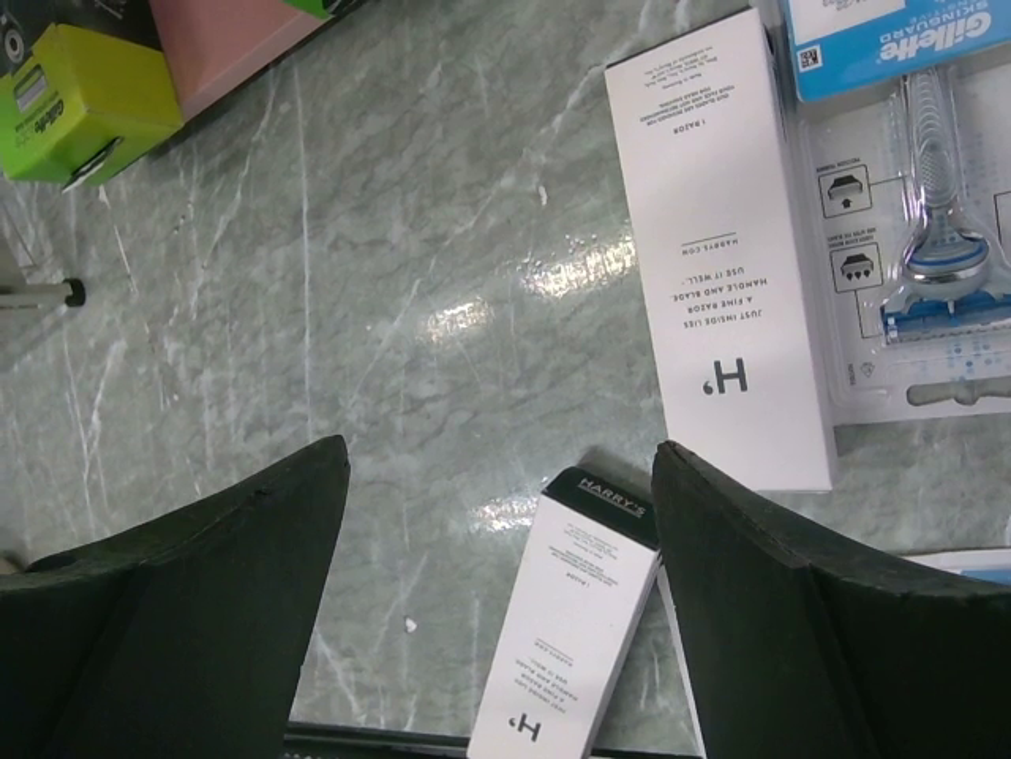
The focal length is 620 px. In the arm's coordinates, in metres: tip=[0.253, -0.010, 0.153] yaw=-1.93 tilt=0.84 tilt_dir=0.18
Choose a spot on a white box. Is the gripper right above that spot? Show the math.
White box: pixel (706, 169)
Where the gripper would land: (672, 368)
Offset right in the image ≈ 0.020 m
Offset up in the image ≈ 0.077 m
Image right, in the arm's axes = (cos(yaw), sin(yaw)) = (cos(-1.93), sin(-1.93)) = (-0.352, -0.936)
Image up, in the arm's axes = (-sin(yaw), cos(yaw)) = (0.936, -0.352)
Move = offset right · image right + offset up · image up = 0.020 · (-0.352, -0.936) + 0.077 · (0.936, -0.352) = (0.065, -0.046) m
Target = tip + move = (0.253, -0.010) + (0.065, -0.046) = (0.318, -0.056) m
Distance to move = √(0.065² + (-0.046)²) = 0.080 m
Lined up (within 0.02 m)? 0.080 ≥ 0.02, so no
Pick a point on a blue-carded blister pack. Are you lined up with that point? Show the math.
Blue-carded blister pack: pixel (850, 43)
Where the gripper would land: (672, 368)
Offset right in the image ≈ 0.061 m
Offset up in the image ≈ 0.116 m
Image right, in the arm's axes = (cos(yaw), sin(yaw)) = (cos(-1.93), sin(-1.93)) = (-0.352, -0.936)
Image up, in the arm's axes = (-sin(yaw), cos(yaw)) = (0.936, -0.352)
Move = offset right · image right + offset up · image up = 0.061 · (-0.352, -0.936) + 0.116 · (0.936, -0.352) = (0.087, -0.098) m
Target = tip + move = (0.253, -0.010) + (0.087, -0.098) = (0.340, -0.108) m
Distance to move = √(0.087² + (-0.098)²) = 0.131 m
Lined up (within 0.02 m)? 0.131 ≥ 0.02, so no
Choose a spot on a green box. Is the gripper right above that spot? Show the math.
Green box: pixel (89, 103)
Where the gripper would land: (672, 368)
Offset right in the image ≈ -0.280 m
Offset up in the image ≈ 0.125 m
Image right, in the arm's axes = (cos(yaw), sin(yaw)) = (cos(-1.93), sin(-1.93)) = (-0.352, -0.936)
Image up, in the arm's axes = (-sin(yaw), cos(yaw)) = (0.936, -0.352)
Move = offset right · image right + offset up · image up = -0.280 · (-0.352, -0.936) + 0.125 · (0.936, -0.352) = (0.216, 0.218) m
Target = tip + move = (0.253, -0.010) + (0.216, 0.218) = (0.469, 0.208) m
Distance to move = √(0.216² + 0.218²) = 0.307 m
Lined up (within 0.02 m)? 0.307 ≥ 0.02, so no
